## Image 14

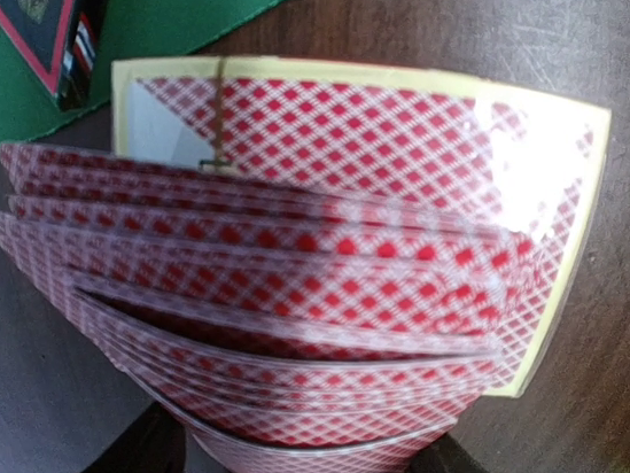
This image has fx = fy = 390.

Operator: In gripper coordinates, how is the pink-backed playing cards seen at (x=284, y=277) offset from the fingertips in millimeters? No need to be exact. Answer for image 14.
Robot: Left: 1 mm, then up: 57 mm, then back: 17 mm.
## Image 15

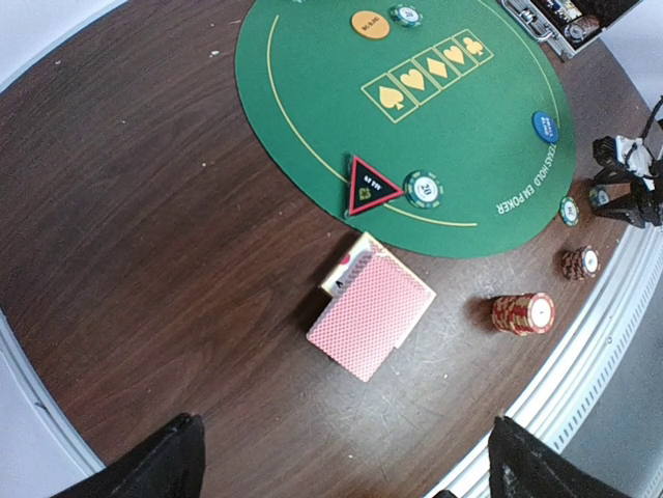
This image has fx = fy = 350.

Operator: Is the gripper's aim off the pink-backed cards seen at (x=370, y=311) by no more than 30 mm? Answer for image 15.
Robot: Nope.
